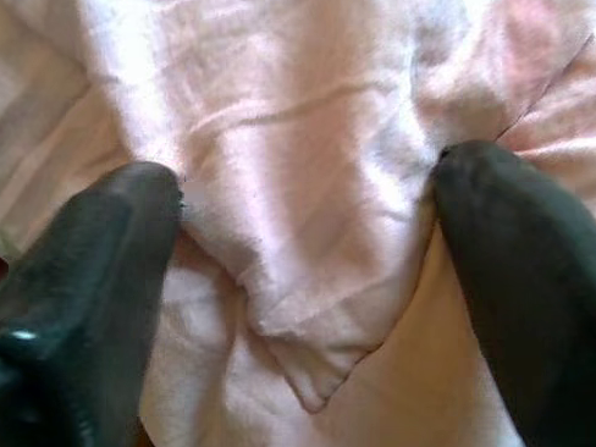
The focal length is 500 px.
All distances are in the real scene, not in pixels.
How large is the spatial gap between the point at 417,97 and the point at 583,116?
0.103 ft

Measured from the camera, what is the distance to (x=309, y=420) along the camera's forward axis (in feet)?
0.322

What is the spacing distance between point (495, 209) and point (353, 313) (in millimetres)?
32

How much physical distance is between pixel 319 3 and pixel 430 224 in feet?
0.164

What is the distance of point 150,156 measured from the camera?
100mm

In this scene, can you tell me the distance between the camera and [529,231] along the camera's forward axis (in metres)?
0.069

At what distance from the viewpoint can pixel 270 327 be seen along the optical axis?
0.094 meters

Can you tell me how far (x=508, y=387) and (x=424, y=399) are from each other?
0.024 meters

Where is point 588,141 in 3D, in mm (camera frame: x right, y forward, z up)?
(54, 91, 15)

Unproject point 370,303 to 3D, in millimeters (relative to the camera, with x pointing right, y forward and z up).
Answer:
(14, 93, -15)

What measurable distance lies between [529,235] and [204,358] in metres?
0.067

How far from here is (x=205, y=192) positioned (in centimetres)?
9.6

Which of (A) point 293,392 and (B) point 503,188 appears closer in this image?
(B) point 503,188

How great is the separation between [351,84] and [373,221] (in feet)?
0.088

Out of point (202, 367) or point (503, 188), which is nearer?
point (503, 188)

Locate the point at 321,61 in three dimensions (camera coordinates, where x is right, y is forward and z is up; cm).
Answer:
(0.5, 9.9, 3.2)

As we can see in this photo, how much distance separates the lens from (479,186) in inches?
3.30

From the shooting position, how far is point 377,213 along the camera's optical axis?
0.303 feet

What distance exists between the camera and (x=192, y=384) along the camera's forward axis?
10.1 centimetres

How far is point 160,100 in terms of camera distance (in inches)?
4.02
